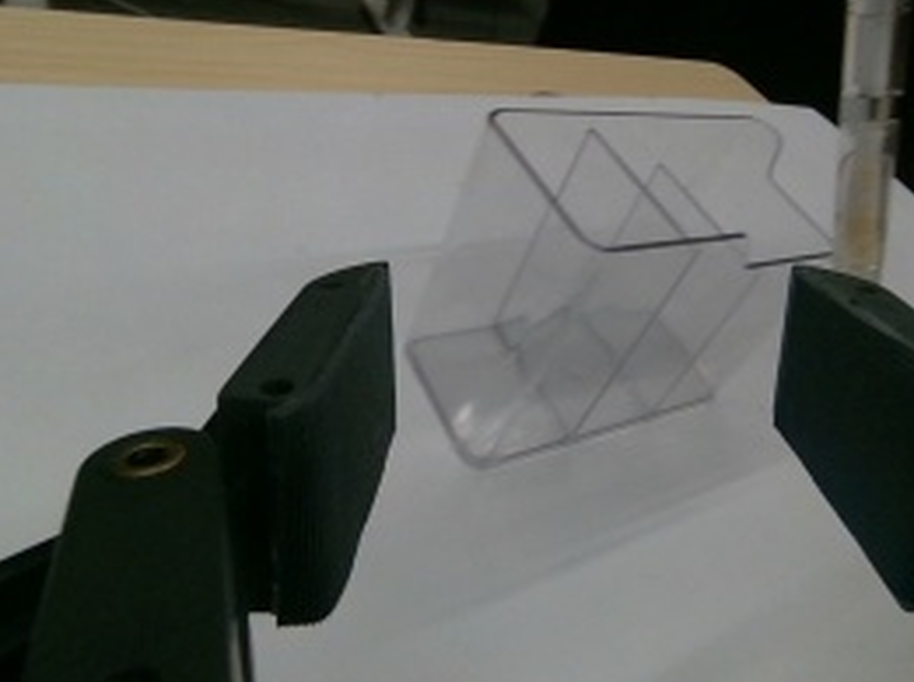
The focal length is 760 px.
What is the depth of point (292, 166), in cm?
33.3
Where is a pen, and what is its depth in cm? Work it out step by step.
Location: (870, 124)
Endpoints: (843, 85), (902, 89)
Span in pixels = √((902 - 843)² + (89 - 85)²) = 59 px
Actual span ≈ 1.1 cm
Distance from the camera = focal length × actual span / span in pixels = 760 × 1.1 / 59 = 14.2 cm
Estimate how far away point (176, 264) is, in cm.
27.1
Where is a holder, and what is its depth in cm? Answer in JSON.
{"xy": [593, 288], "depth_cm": 20.2}
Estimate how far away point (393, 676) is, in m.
0.201
